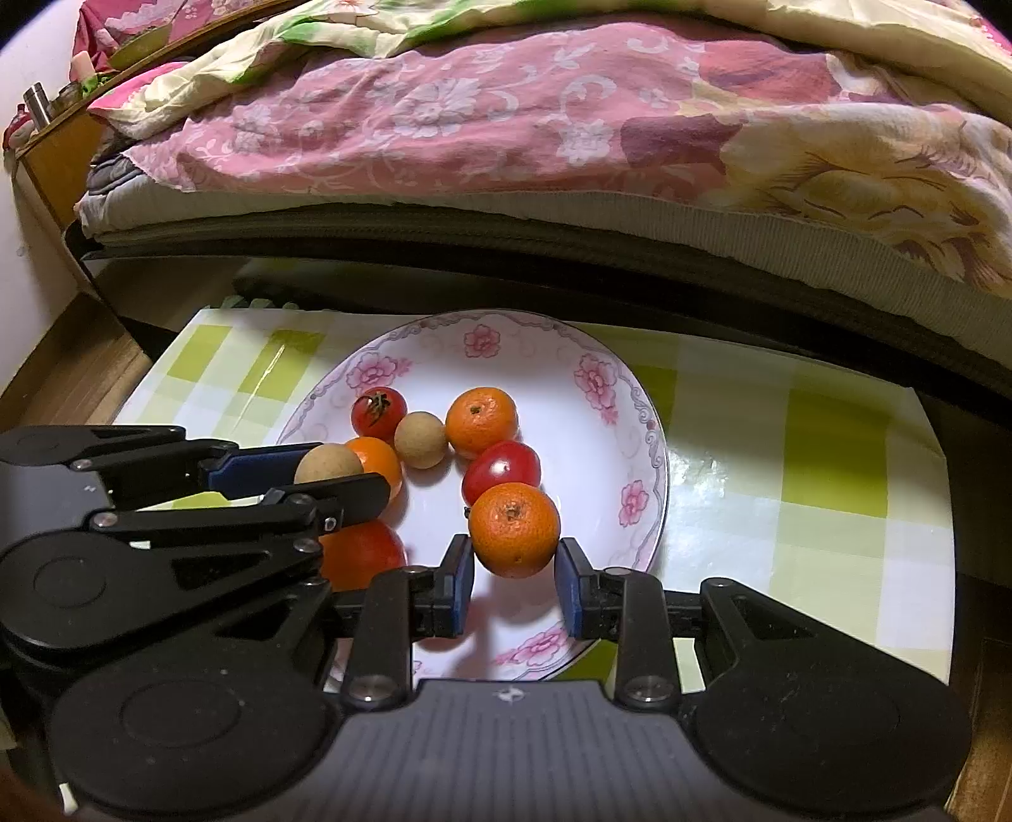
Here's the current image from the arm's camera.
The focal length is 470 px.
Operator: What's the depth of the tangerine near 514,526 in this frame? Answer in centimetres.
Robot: 14.0 centimetres.
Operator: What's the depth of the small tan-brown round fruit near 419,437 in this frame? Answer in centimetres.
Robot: 21.3 centimetres.
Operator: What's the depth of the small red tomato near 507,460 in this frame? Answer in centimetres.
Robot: 19.0 centimetres.
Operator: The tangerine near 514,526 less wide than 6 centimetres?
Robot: Yes.
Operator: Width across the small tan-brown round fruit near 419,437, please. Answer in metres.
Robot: 0.025 metres.
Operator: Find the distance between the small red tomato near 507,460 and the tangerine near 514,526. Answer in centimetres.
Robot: 5.4 centimetres.
